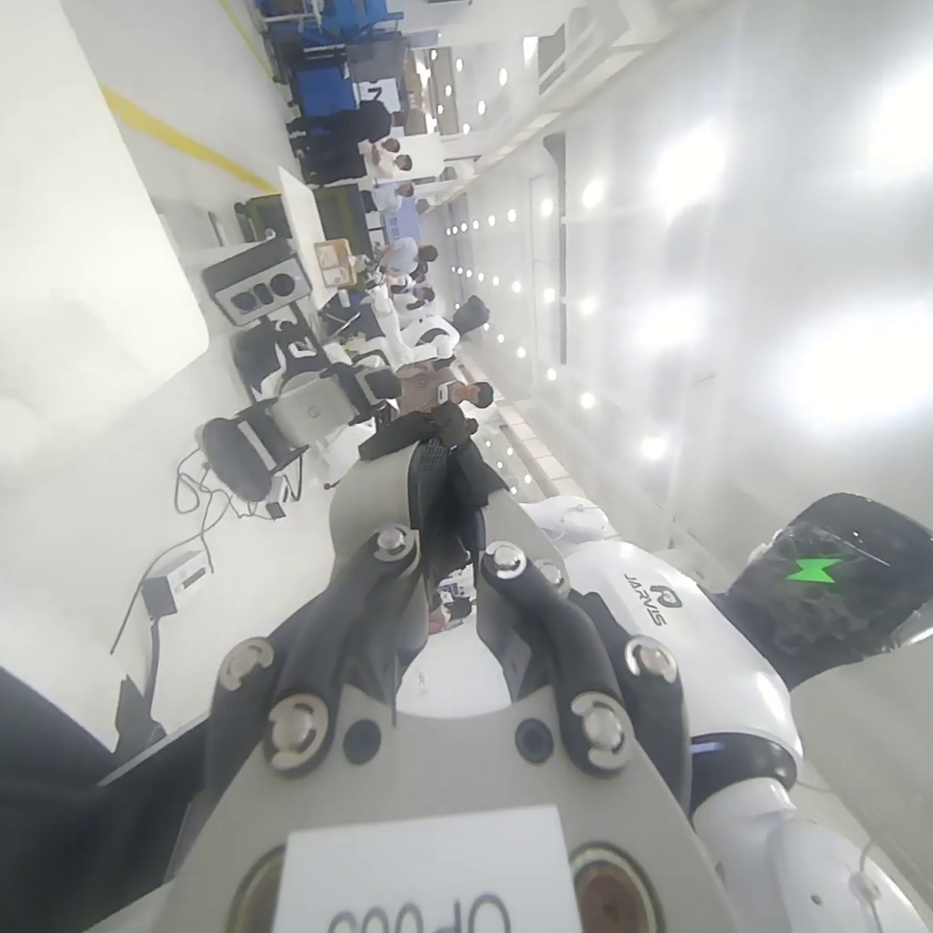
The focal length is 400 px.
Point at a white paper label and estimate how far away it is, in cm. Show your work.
Position in the image: (437, 869)
Edge pixels: (280, 868), (569, 868)
Span in pixels = 569 - 280 = 289 px
Actual span ≈ 3.3 cm
Distance from the camera = focal length * actual span / span in pixels = 400 * 3.3 / 289 = 4.6 cm
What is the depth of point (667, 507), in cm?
549.0
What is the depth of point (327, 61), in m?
4.506
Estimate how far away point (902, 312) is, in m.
3.036
